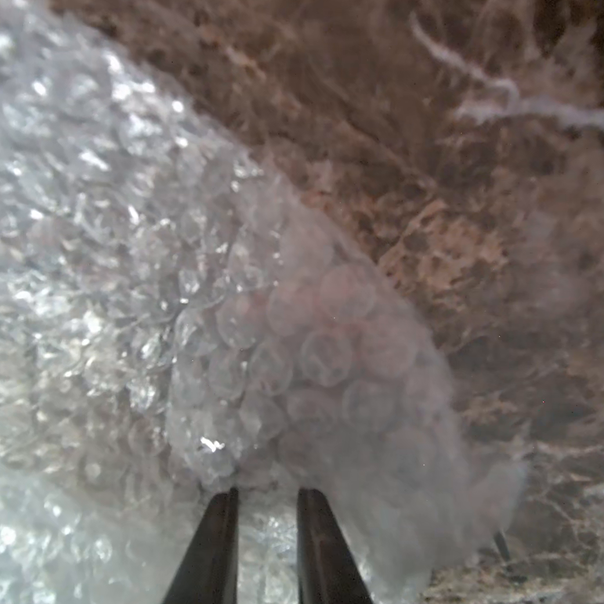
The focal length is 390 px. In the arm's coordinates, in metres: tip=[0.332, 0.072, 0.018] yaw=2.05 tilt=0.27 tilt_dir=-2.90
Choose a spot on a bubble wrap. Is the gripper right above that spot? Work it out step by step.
Bubble wrap: at (49, 324)
Where the gripper would land: (263, 501)
Error right in the image: about -0.048 m
Error up in the image: about 0.045 m
Image right, in the arm's axes = (cos(yaw), sin(yaw)) = (cos(2.05), sin(2.05)) = (-0.461, 0.887)
Image up, in the arm's axes = (-sin(yaw), cos(yaw)) = (-0.887, -0.461)
Move = error right * image right + error up * image up = -0.048 * (-0.461, 0.887) + 0.045 * (-0.887, -0.461) = (-0.018, -0.063) m
New position = tip + move = (0.332, 0.072) + (-0.018, -0.063) = (0.314, 0.009) m
Length of the move = sqrt((-0.018)^2 + (-0.063)^2) = 0.066 m
Lined up (within 0.02 m)? 0.066 >= 0.02, so no
